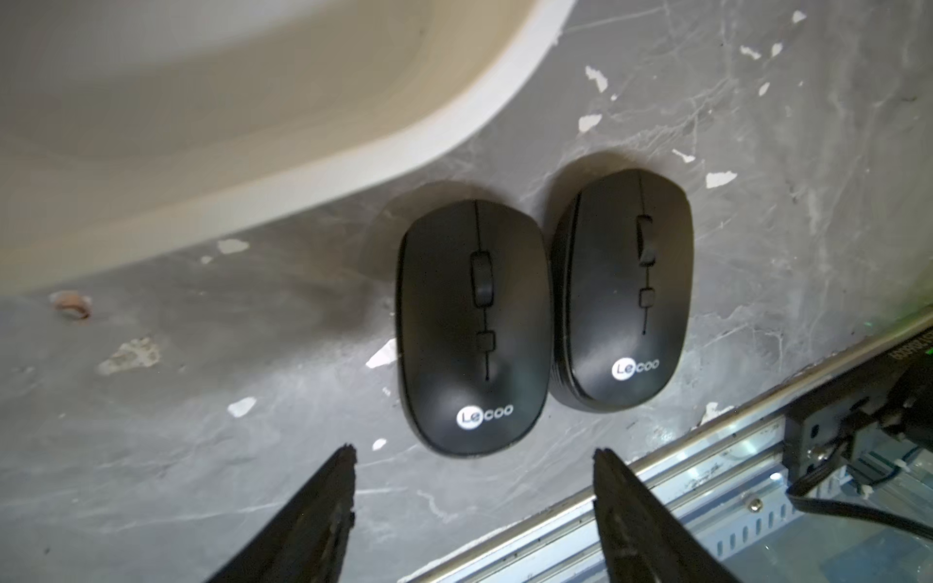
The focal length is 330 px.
> sideways and vertical correction to aim the gripper at the black mouse at <474, 312>? Tell me briefly.
0.1 in to the right and 1.2 in up, roughly.
